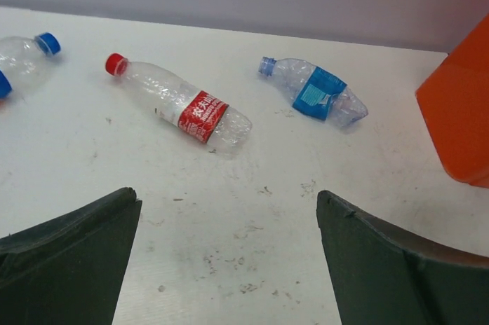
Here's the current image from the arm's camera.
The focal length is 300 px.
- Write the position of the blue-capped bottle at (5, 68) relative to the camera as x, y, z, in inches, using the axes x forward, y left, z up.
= (15.1, 11.6, 4.6)
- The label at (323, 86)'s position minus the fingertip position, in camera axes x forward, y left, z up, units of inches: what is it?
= (15.0, -6.2, 5.8)
